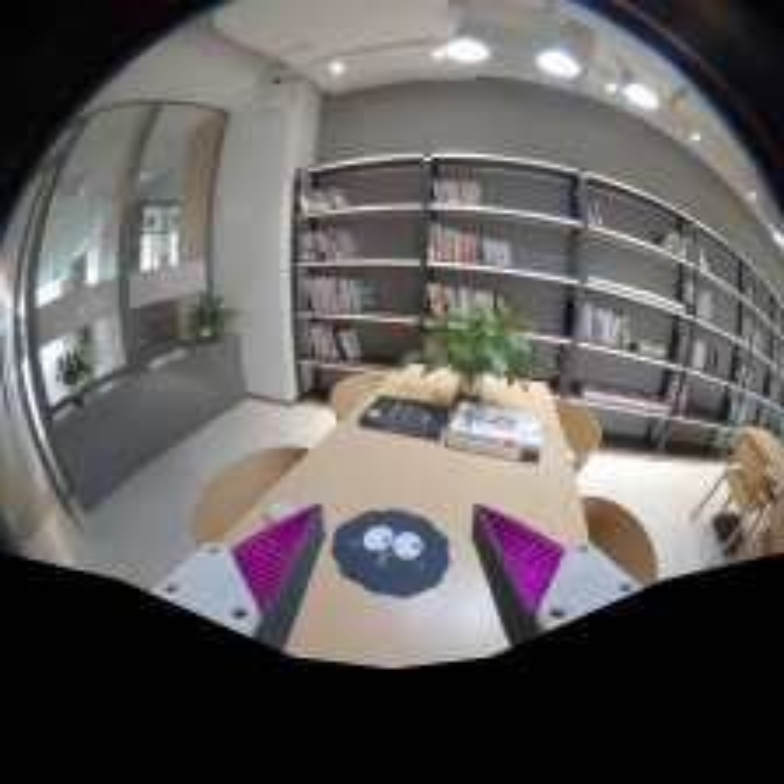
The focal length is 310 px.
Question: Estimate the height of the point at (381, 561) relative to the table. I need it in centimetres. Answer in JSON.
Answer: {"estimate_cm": 0.0}

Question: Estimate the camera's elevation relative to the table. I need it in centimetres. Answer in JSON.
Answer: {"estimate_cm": 46.7}

